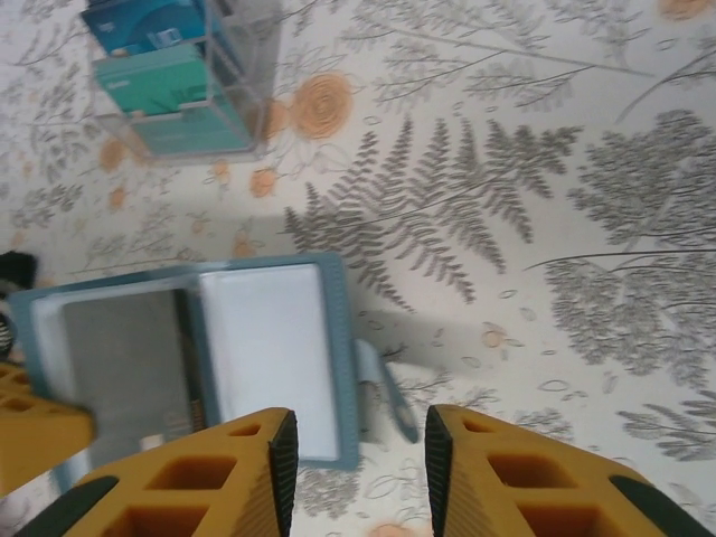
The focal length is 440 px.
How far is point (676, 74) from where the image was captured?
0.580ft

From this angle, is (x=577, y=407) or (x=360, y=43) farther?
(x=360, y=43)

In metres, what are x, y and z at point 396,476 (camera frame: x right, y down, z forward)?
(0.018, 0.102, 0.215)

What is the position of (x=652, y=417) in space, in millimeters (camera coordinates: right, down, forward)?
(115, 59, 171)

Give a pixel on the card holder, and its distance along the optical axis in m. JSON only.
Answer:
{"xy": [190, 369], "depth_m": 0.205}

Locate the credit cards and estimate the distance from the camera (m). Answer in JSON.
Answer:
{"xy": [157, 67], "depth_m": 0.243}

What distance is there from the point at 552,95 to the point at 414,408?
0.522 feet

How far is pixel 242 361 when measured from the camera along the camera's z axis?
0.208m

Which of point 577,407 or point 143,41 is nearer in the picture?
point 577,407

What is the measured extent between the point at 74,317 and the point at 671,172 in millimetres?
260

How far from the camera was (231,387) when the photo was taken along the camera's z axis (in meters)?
0.212

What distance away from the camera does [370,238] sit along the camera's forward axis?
0.233 m

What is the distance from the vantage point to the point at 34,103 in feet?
1.305

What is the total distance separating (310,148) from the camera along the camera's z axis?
0.255 m

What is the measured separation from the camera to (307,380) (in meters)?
0.201

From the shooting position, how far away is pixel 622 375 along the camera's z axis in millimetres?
176

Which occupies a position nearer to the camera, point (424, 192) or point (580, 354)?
point (580, 354)

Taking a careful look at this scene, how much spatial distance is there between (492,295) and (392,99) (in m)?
0.116

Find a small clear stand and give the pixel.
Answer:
(252, 67)

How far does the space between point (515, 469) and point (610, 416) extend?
0.133 m

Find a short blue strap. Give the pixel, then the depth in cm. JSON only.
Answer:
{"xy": [396, 405], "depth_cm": 21.2}
